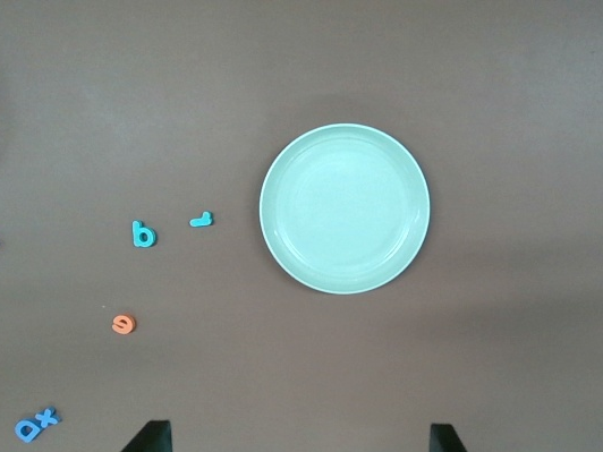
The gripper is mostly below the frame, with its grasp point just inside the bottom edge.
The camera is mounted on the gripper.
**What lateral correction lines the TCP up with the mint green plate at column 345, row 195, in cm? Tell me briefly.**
2.8 centimeters to the right, roughly.

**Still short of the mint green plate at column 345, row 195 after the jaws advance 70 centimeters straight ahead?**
No.

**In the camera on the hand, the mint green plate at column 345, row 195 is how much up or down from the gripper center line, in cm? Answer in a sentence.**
The mint green plate at column 345, row 195 is 11.1 centimeters up.

